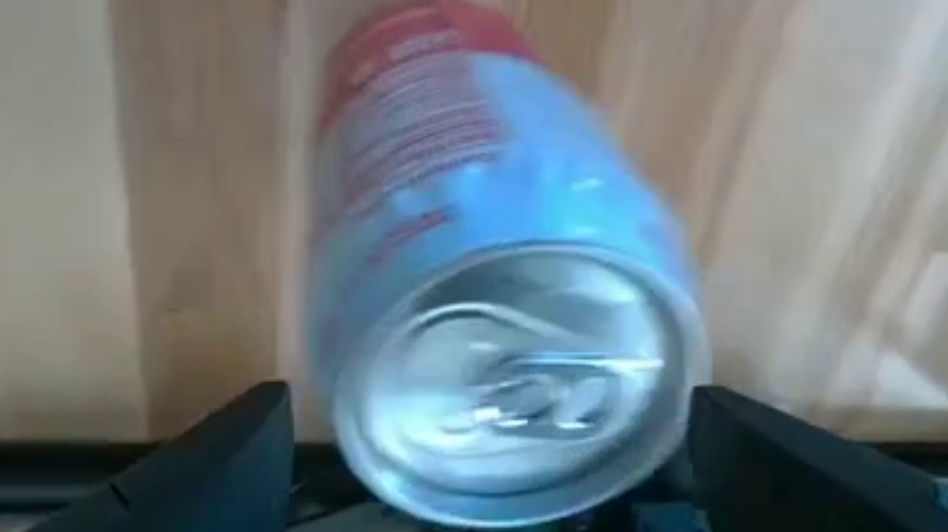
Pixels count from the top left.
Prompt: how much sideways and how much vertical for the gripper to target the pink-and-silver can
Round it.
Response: 0 centimeters left, then 2 centimeters up

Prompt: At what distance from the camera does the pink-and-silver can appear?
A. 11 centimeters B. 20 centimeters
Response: A

